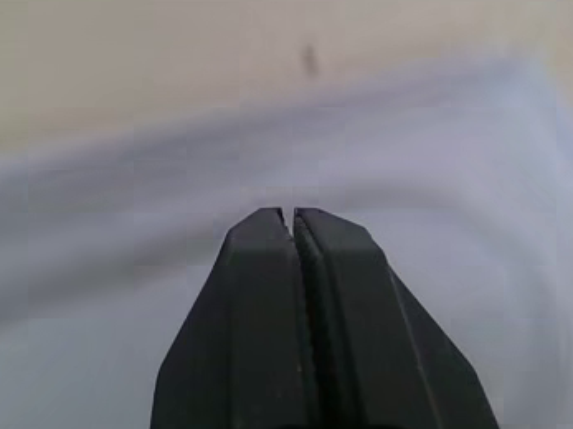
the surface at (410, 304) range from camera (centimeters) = 7.5
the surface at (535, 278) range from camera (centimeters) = 13.2
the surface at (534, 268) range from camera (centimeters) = 13.3
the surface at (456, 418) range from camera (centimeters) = 6.3
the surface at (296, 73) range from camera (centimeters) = 14.1
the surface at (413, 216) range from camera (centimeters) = 13.0
